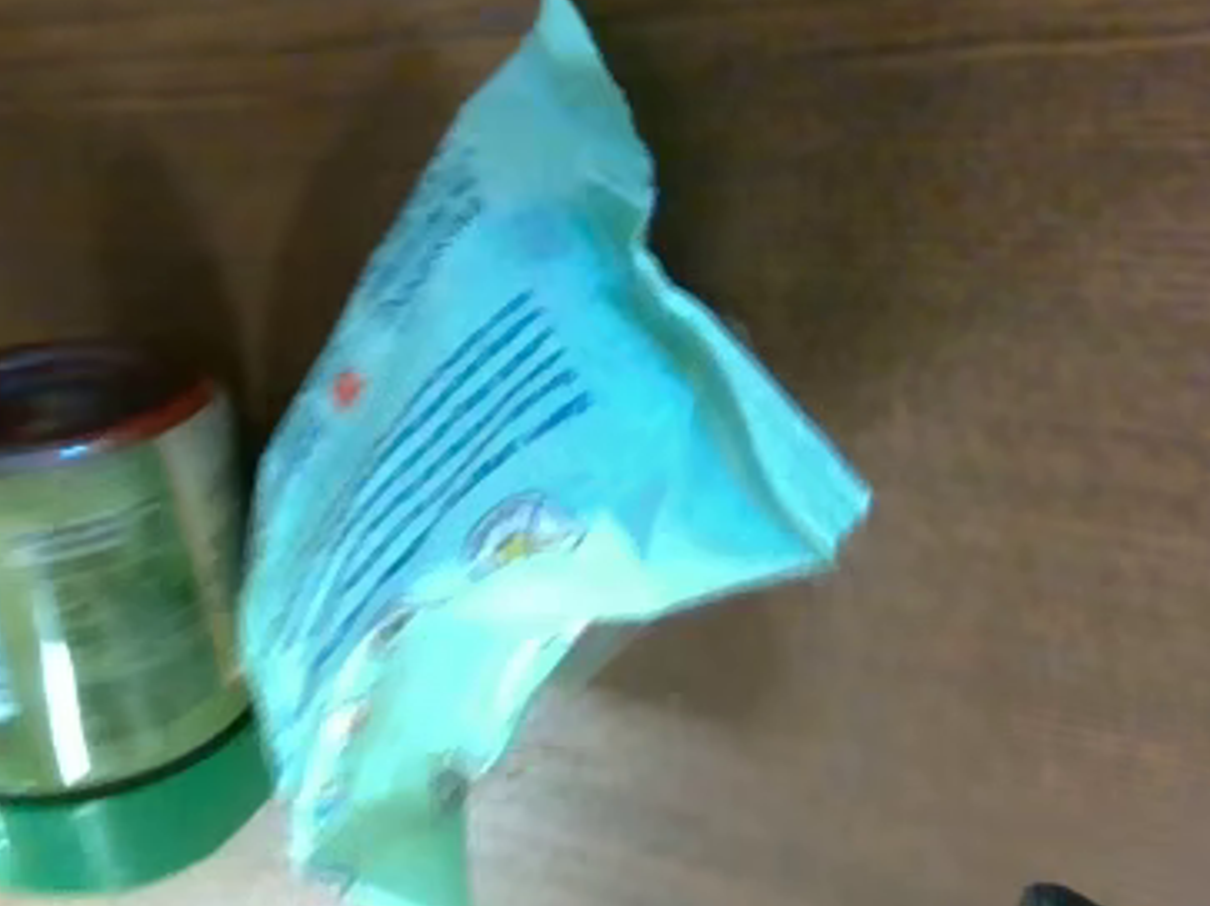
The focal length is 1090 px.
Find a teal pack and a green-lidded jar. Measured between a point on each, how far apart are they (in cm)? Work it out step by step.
Teal pack: at (551, 467), depth ≈ 11.6 cm
Green-lidded jar: at (25, 477), depth ≈ 15.5 cm
Difference in the image plane ≈ 7.3 cm
Depth difference = 15.5 - 11.6 = 3.9 cm
Straight-line distance = sqrt(difference in the image plane^2 + depth difference^2) = sqrt(7.3^2 + 3.9^2) = 8.3 cm
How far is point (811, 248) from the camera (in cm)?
13.6
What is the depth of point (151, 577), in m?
0.167
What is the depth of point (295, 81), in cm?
17.0
